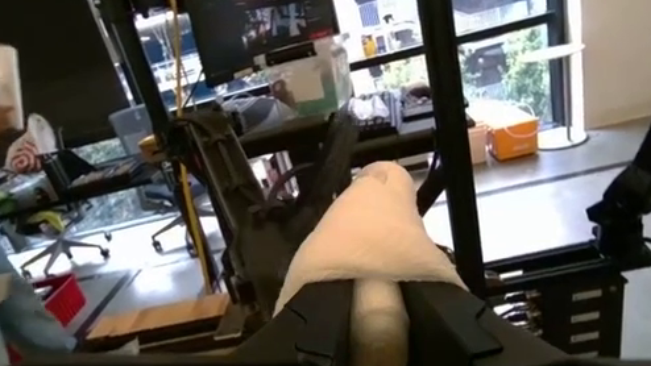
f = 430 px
The segment joining pixel (468, 29) and the bandage at (367, 232) has a length of 3.4 metres.
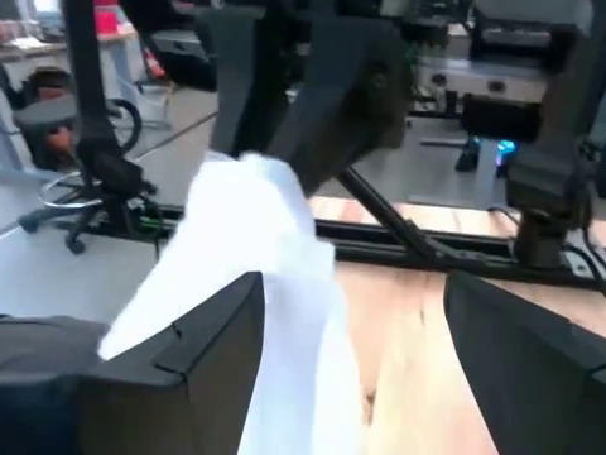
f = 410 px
The segment joining pixel (188, 85) and pixel (482, 197) has a length of 2.1 metres.
